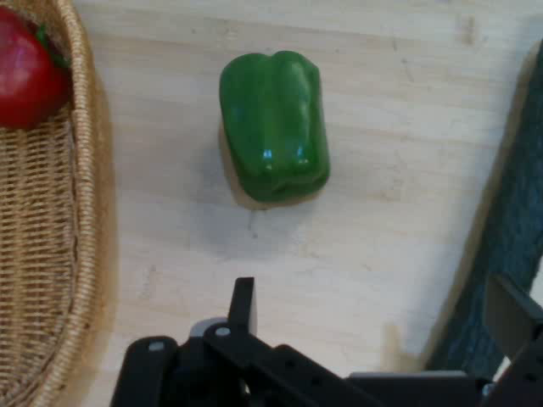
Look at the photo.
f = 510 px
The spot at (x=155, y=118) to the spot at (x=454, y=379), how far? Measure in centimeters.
Going straight from the spot at (x=155, y=118) to the spot at (x=454, y=379) covers 30.8 cm.
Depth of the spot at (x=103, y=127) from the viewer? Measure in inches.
The depth of the spot at (x=103, y=127) is 14.8 in.
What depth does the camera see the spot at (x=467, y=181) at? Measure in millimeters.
The estimated depth of the spot at (x=467, y=181) from the camera is 329 mm.
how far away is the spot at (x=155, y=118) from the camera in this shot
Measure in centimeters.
Measured from the camera, the spot at (x=155, y=118) is 37.4 cm away.
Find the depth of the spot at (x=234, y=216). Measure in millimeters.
Relative to the camera, the spot at (x=234, y=216) sits at a depth of 343 mm.
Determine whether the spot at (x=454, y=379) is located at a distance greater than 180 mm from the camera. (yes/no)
No
